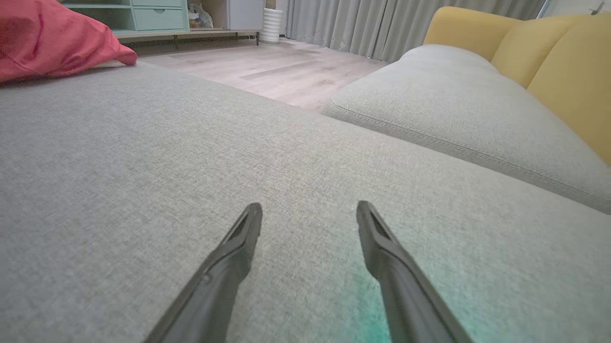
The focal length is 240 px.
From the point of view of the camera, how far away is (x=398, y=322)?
0.063m

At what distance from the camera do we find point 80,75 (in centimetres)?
26.8

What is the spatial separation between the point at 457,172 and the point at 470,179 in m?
0.013

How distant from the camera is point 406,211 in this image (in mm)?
142

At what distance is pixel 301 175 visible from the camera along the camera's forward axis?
156 mm

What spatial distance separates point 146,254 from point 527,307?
0.558 ft

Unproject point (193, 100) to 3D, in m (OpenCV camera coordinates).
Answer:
(-0.117, -0.094, 0.243)

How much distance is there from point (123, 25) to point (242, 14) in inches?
44.34

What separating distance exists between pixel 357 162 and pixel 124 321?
0.160 m

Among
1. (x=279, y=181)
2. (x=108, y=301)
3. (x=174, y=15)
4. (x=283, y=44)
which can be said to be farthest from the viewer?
(x=283, y=44)

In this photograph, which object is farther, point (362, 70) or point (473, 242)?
point (362, 70)

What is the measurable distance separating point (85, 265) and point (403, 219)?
152 millimetres

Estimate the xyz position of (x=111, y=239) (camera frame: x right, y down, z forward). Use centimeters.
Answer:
(-8.6, 2.2, 10.2)

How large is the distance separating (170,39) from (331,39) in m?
2.106

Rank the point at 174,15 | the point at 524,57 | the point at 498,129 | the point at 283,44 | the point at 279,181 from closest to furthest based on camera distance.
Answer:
the point at 279,181
the point at 498,129
the point at 524,57
the point at 174,15
the point at 283,44

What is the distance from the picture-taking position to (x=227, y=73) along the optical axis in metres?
1.671

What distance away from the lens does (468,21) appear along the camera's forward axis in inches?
75.93

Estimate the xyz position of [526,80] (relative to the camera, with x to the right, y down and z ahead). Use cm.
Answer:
(107.2, -53.4, 109.1)

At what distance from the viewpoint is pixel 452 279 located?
0.108 metres

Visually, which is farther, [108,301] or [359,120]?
[359,120]

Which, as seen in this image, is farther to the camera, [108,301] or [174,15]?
[174,15]

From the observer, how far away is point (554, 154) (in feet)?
1.193

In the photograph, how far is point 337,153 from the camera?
19.1cm
